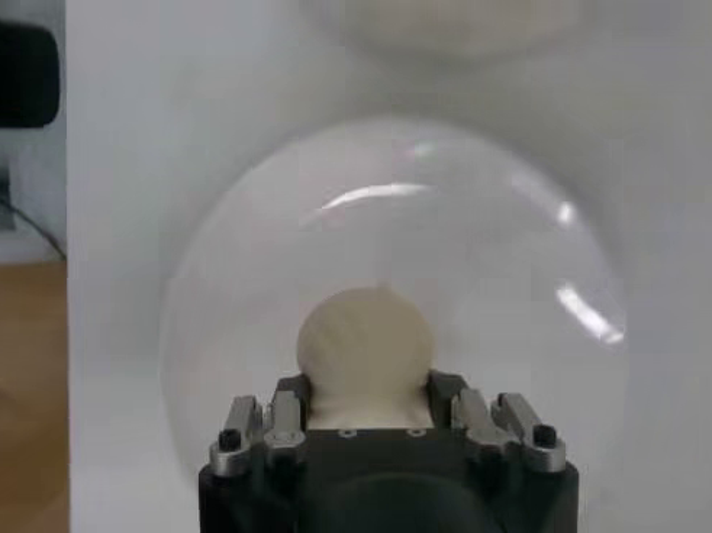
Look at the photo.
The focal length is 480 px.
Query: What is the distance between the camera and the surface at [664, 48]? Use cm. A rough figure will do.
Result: 36 cm
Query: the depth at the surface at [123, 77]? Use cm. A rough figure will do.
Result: 32 cm
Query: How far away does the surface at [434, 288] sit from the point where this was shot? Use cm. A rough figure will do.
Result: 33 cm
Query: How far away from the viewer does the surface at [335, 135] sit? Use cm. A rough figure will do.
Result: 31 cm
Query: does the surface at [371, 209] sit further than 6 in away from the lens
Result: yes
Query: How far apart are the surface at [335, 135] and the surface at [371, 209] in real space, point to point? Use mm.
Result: 54 mm
